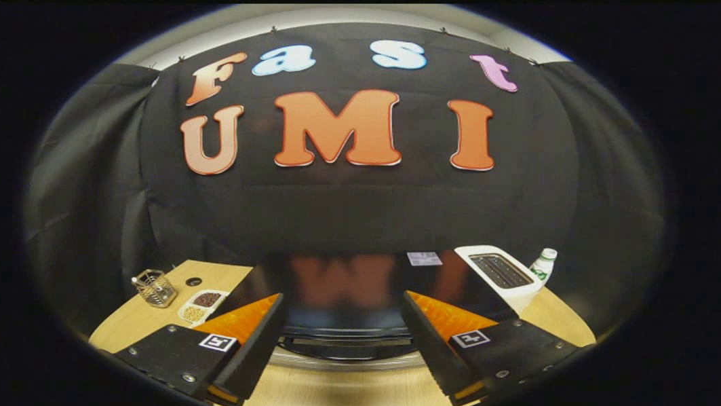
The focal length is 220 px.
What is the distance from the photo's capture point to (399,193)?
0.692 meters

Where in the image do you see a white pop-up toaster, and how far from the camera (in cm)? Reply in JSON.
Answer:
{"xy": [502, 276], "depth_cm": 32.1}

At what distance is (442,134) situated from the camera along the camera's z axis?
0.645m

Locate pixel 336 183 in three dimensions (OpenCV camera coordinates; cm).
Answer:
(-7.3, -7.0, 68.9)

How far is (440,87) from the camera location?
0.609m

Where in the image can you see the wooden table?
(338, 392)

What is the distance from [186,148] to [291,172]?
502 mm

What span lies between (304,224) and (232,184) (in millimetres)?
317

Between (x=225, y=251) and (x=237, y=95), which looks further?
(x=225, y=251)

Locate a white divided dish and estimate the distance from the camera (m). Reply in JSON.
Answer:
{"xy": [201, 305], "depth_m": 0.412}

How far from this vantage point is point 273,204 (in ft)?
2.333

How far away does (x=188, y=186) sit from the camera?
0.708 meters

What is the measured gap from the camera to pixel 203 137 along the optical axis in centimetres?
66.0

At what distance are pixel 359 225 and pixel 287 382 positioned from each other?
0.564 meters

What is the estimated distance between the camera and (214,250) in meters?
0.772

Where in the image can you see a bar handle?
[344, 341]

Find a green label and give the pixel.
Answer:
(542, 264)

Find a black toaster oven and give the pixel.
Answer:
[344, 286]

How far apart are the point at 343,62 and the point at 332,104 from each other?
19.2cm

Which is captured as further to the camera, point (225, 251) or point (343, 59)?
point (225, 251)

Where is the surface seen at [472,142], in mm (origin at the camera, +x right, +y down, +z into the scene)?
(373, -237, 647)

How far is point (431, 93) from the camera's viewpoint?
2.019 feet
